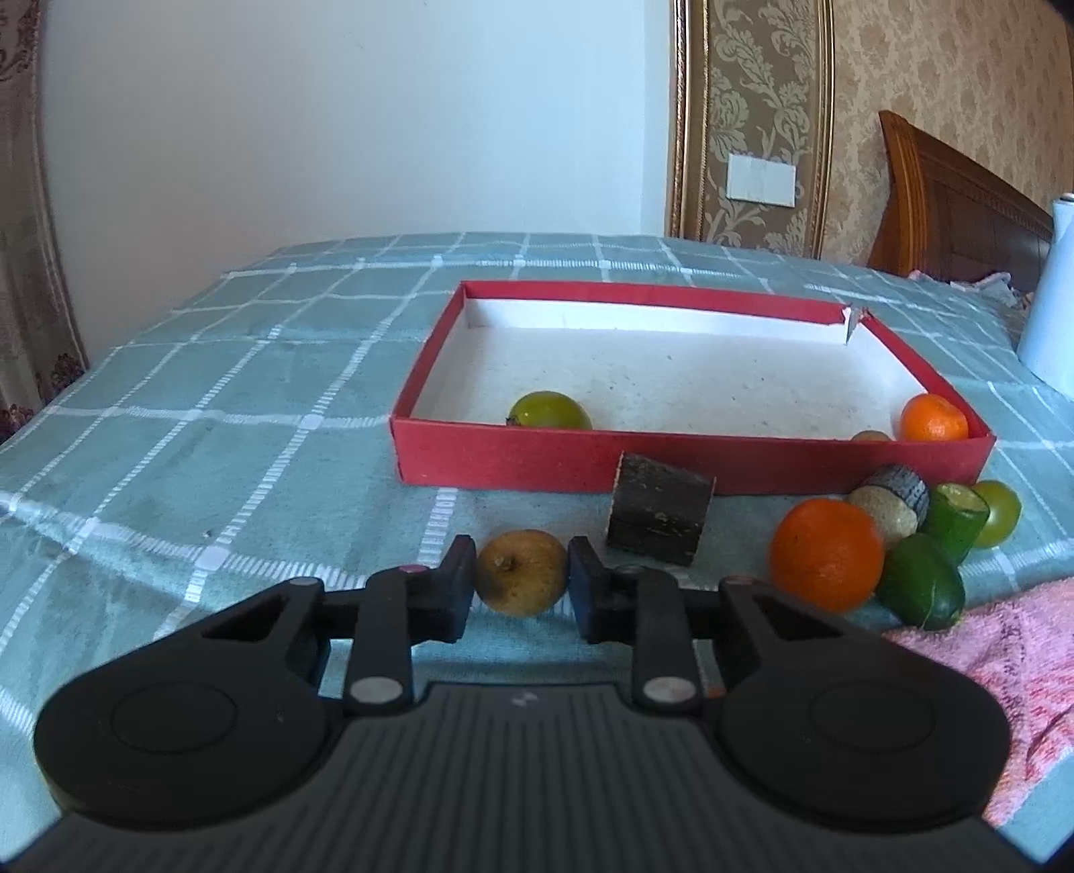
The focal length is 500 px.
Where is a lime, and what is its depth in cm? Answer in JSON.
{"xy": [921, 580], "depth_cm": 12.5}
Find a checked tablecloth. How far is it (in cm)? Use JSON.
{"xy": [200, 436], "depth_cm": 24.3}
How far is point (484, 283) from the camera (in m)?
0.35
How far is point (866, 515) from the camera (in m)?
0.14
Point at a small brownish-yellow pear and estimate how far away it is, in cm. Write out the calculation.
Pixel: (522, 571)
Edges: (521, 529), (521, 617)
Size in pixels = 617 − 529 = 88 px
Physical size ≈ 2.5 cm
Distance from the camera = focal length × physical size / size in pixels = 500 × 2.5 / 88 = 14.2 cm
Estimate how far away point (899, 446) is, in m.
0.18
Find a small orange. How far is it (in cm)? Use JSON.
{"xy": [936, 417], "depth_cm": 20.4}
